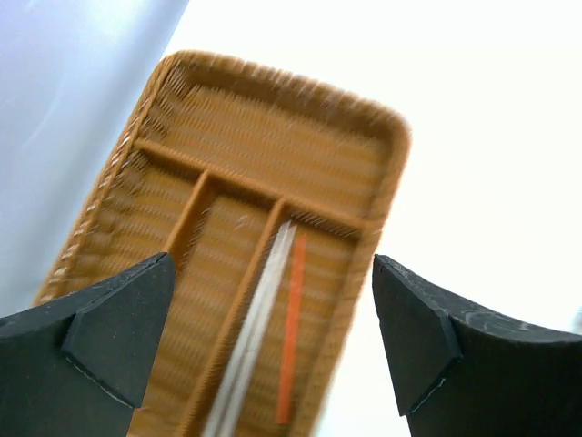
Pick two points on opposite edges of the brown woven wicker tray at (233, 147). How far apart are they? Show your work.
True span ~ 29.1 cm
Edges: (85, 208), (354, 306)
Span in the image = sqrt((354 - 85)**2 + (306 - 208)**2) = 286 px
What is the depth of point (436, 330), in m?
0.084
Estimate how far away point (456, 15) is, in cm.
44.9
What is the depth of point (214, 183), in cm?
39.1
